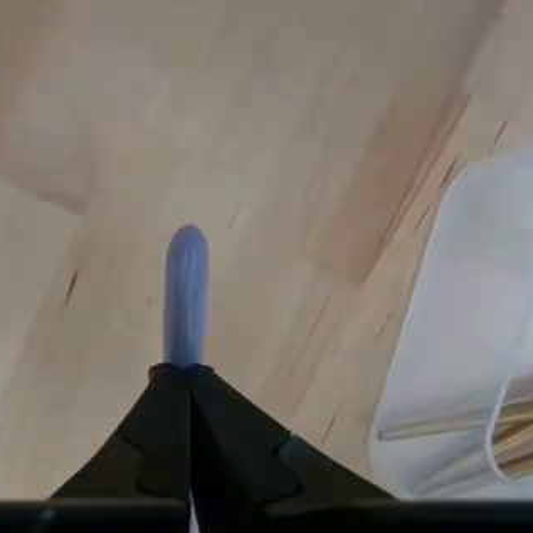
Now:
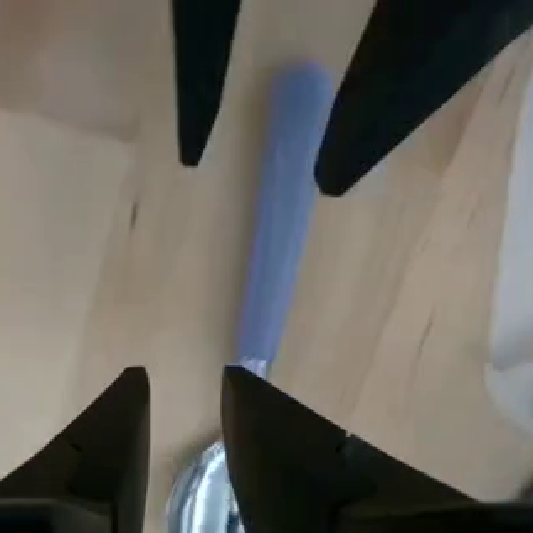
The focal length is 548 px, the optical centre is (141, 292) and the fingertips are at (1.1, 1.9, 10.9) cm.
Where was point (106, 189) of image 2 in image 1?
[50, 253]
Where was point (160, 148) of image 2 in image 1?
[108, 225]
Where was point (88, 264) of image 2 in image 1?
[21, 320]
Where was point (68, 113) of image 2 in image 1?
[26, 176]
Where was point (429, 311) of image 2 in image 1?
[334, 411]
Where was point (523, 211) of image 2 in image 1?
[420, 312]
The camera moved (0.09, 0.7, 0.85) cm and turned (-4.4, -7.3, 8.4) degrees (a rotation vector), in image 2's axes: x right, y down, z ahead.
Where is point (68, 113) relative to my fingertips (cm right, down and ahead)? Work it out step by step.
Same point in image 1: (26, 176)
Lens distortion: small
With the camera's turn undone = (26, 176) rotated by (4.4, 7.3, -8.4) degrees = (77, 147)
Shift in y = 147 - 113 = 34 px
Pixels from centre = 147 - 292 = -145 px
Depth = (focal length × move down - pixels from centre × move ahead) / shift = (548 × 0.7 - (-145) × 0.85) / 34 = (383.6 - (-123.25)) / 34 = 506.85 / 34 = 14.9 cm
Right of the camera = (x - centre x) × depth / focal length = (68 - 141) × 14.9 / 548 = -2.0 cm
Down from the camera = (y - centre y) × depth / focal length = (113 - 292) × 14.9 / 548 = -4.9 cm
Offset = (right, down, depth) - fingertips = (-2.0, -4.9, 14.9) - (1.1, 1.9, 10.9) = (-3.1, -6.8, 4.0) cm
Would the fingertips close on that exact spot? no
